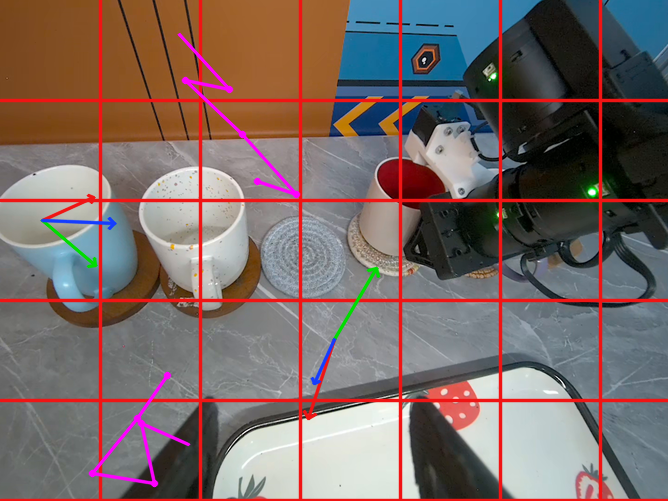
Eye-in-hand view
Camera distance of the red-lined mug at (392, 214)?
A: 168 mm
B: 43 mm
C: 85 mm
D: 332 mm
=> D
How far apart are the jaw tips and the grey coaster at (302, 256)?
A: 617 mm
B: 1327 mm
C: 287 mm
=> C
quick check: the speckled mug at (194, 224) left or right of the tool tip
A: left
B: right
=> A
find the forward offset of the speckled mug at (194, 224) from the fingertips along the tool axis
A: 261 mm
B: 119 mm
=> A
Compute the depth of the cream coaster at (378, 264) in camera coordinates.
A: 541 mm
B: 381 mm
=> B
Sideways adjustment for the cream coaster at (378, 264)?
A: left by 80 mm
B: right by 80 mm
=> B
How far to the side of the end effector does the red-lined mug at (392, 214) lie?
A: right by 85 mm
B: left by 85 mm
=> A
